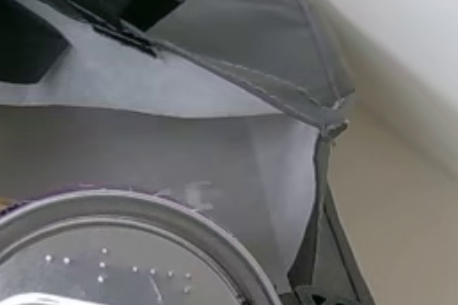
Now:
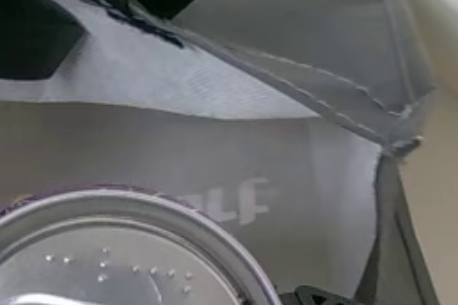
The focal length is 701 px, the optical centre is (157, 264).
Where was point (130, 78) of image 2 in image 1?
[107, 84]
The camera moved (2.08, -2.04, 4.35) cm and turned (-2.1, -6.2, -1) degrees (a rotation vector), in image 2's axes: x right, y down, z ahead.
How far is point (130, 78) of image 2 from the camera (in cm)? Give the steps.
In image 1: (107, 84)
Lens distortion: small
Without the rotation = (107, 84) rotated by (2.1, 6.2, 1) degrees = (186, 56)
Parallax in x = 186 − 130 = 56 px
Pixels from centre = 186 − 157 = 29 px
Depth = (focal length × move right − pixels from centre × move ahead) / parallax = (701 × 2.08 − 29 × 4.35) / 56 = (1458.08 − 126.15) / 56 = 1331.93 / 56 = 23.8 cm
